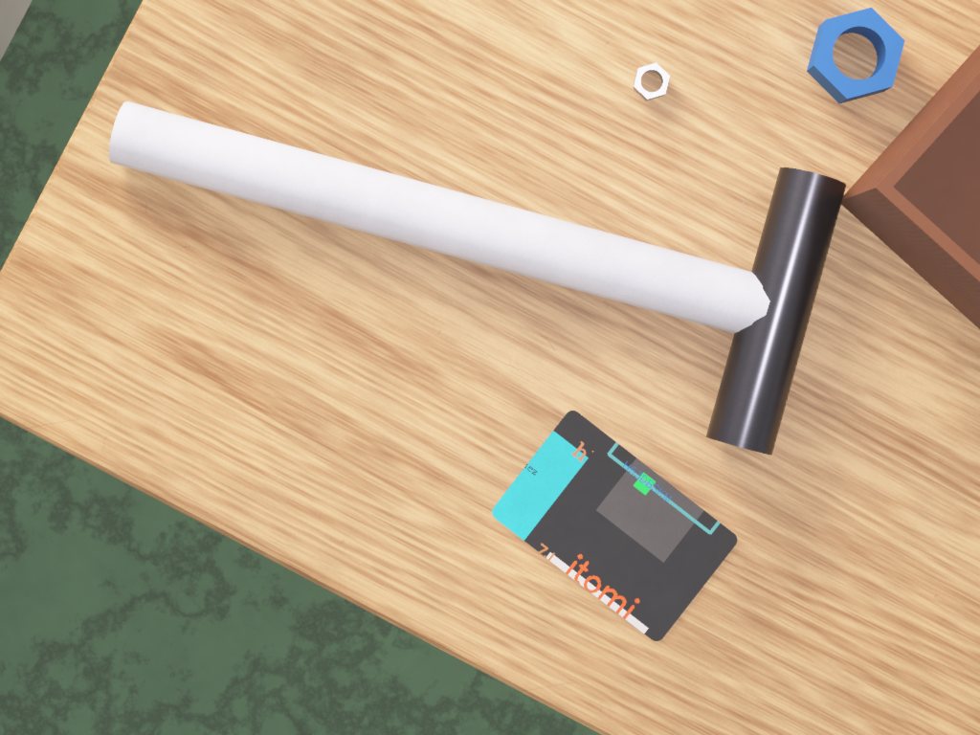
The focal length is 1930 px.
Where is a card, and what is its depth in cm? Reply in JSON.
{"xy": [614, 525], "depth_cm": 77.6}
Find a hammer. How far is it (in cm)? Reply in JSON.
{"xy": [539, 246], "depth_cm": 74.9}
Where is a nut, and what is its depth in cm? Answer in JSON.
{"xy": [877, 36], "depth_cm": 76.0}
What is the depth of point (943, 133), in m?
0.771
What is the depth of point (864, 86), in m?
0.756
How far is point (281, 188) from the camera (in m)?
0.750
